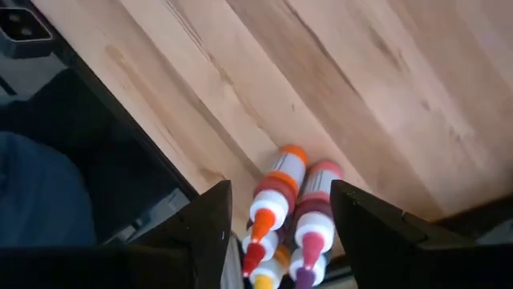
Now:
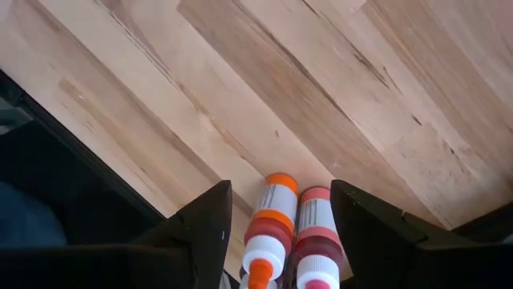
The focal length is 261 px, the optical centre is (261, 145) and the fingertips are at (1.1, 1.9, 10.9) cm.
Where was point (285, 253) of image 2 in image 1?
[289, 208]
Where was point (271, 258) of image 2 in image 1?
[275, 210]
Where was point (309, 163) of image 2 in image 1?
[320, 137]
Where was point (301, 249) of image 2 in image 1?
[303, 208]
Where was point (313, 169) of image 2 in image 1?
[323, 144]
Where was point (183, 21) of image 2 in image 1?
out of view
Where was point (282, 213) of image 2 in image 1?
[291, 176]
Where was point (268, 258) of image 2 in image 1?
[273, 209]
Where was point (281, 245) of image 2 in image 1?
[286, 202]
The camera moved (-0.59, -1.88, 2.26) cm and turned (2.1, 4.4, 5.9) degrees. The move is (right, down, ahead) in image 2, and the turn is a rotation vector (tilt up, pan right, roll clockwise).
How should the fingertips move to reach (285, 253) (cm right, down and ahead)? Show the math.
Same point in image 1: (289, 208)
Lens distortion: small
Corrected for the turn = (289, 208) rotated by (-2.1, -4.4, -5.9) degrees = (276, 216)
Disparity in y = 216 − 253 = -37 px
Pixels from centre = 216 − 145 = 71 px
Depth = (focal length × move down − pixels from centre × move ahead) ÷ disparity = (261 × (-1.88) − 71 × 2.26) ÷ (-37) = (-490.68 − 160.46) ÷ (-37) = -651.14 ÷ (-37) = 17.6 cm
Right of the camera = (x − centre x) × depth ÷ focal length = (285 − 261) × 17.6 ÷ 261 = 1.6 cm
Down from the camera = (y − centre y) × depth ÷ focal length = (253 − 145) × 17.6 ÷ 261 = 7.3 cm
From the fingertips = (right, down, depth) − fingertips = (1.6, 7.3, 17.6) − (1.1, 1.9, 10.9) = (0.5, 5.4, 6.7) cm
Between the fingers? no
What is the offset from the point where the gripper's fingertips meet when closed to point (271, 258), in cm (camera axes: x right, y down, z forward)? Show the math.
Same point in image 1: (275, 210)
Lens distortion: small
Corrected for the turn = (275, 210) rotated by (-2.1, -4.4, -5.9) degrees = (262, 219)
Disparity in y = 219 − 258 = -39 px
Pixels from centre = 219 − 145 = 74 px
Depth = (focal length × move down − pixels from centre × move ahead) ÷ disparity = (261 × (-1.88) − 74 × 2.26) ÷ (-39) = (-490.68 − 167.24) ÷ (-39) = -657.92 ÷ (-39) = 16.9 cm
Right of the camera = (x − centre x) × depth ÷ focal length = (271 − 261) × 16.9 ÷ 261 = 0.6 cm
Down from the camera = (y − centre y) × depth ÷ focal length = (258 − 145) × 16.9 ÷ 261 = 7.3 cm
From the fingertips = (right, down, depth) − fingertips = (0.6, 7.3, 16.9) − (1.1, 1.9, 10.9) = (-0.5, 5.4, 6.0) cm
Between the fingers? no
